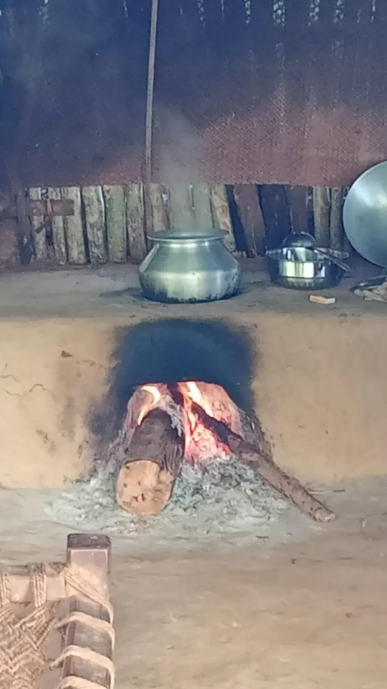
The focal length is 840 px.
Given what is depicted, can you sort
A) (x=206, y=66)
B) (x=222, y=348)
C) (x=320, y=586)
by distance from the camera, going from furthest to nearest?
(x=206, y=66) > (x=222, y=348) > (x=320, y=586)

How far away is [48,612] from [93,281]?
2.05 m

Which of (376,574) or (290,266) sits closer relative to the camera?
(376,574)

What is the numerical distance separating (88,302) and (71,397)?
1.30 ft

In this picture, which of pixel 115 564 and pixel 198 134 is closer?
pixel 115 564

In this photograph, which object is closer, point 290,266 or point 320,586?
point 320,586

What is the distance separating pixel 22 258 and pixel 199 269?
3.85 feet

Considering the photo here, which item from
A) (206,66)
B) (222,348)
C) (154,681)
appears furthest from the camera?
(206,66)

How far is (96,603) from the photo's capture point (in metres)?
1.66

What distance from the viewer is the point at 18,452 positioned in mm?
2980

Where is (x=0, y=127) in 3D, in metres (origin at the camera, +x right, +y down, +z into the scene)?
(-0.82, -0.93, 3.57)

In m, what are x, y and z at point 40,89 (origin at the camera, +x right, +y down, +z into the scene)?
(-0.64, -1.07, 3.52)

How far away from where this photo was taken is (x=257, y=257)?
3.93 meters

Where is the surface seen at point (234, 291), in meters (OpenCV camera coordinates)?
(0.15, -0.20, 3.19)

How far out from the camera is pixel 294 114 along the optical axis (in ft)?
11.3

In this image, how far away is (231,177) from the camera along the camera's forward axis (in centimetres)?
351

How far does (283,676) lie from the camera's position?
6.43 ft

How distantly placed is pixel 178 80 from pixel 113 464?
63.2 inches

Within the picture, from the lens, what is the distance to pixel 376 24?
335 cm

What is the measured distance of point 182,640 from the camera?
2.11 meters

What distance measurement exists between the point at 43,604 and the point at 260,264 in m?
2.42

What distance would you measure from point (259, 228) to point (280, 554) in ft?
5.80

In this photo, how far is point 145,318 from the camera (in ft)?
9.53
